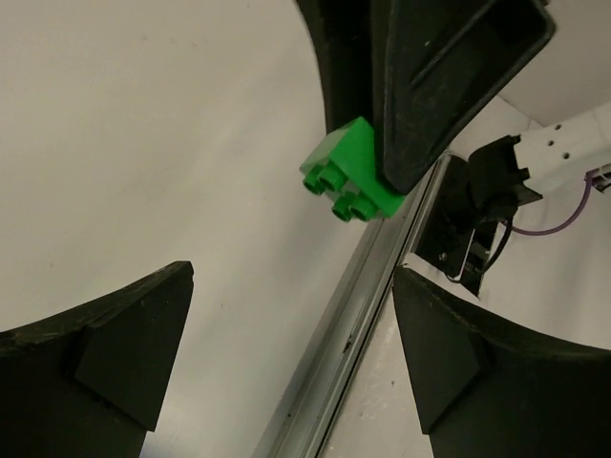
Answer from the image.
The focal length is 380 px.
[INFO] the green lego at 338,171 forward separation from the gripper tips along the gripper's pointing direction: 1.6 cm
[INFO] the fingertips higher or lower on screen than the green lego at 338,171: lower
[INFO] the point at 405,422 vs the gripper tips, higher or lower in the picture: lower
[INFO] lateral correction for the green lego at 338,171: right
